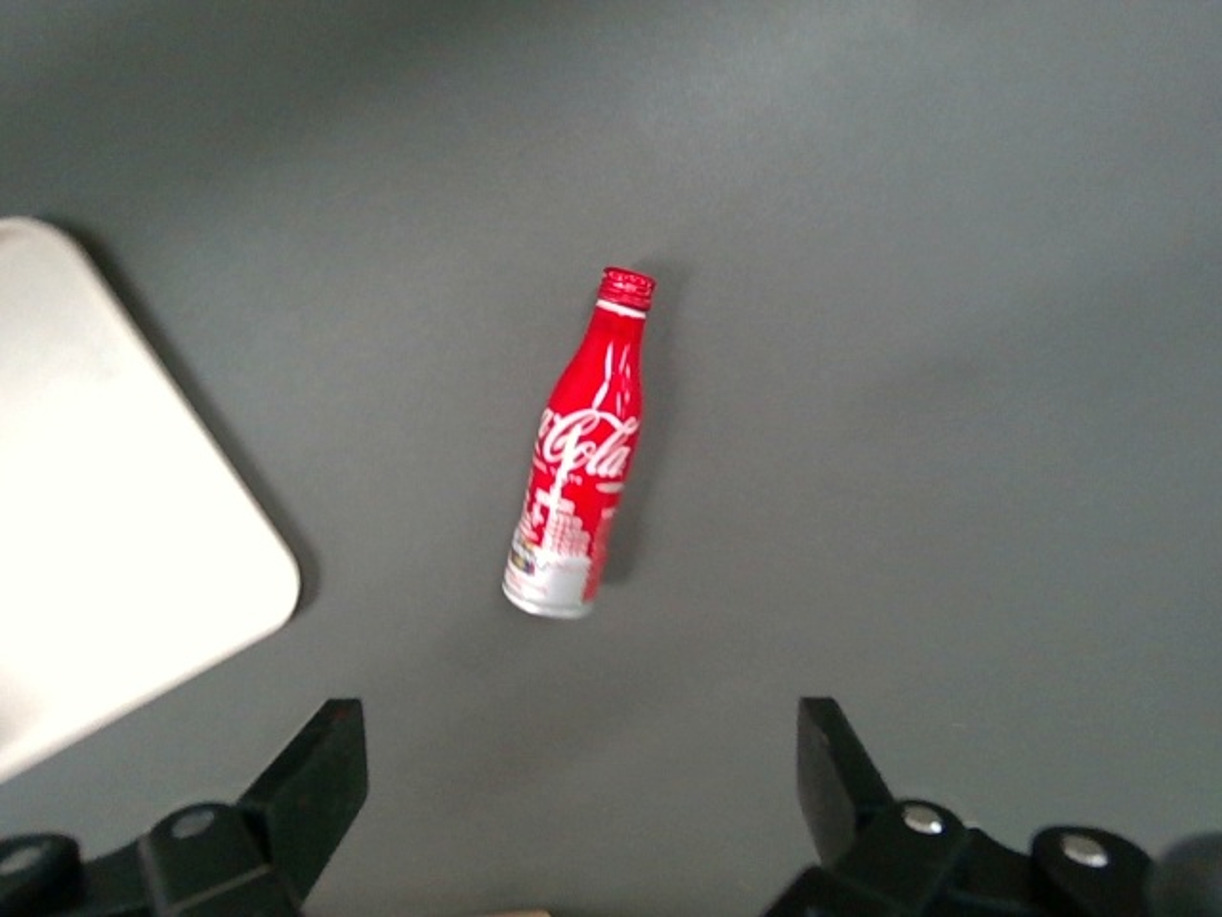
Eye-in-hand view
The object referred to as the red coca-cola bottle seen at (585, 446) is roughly 7.3 in long.
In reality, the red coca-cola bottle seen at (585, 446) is 1.9 in wide.
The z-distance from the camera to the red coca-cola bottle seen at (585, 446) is 14.4 in.
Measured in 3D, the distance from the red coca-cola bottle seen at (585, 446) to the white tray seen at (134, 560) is 11.4 in.
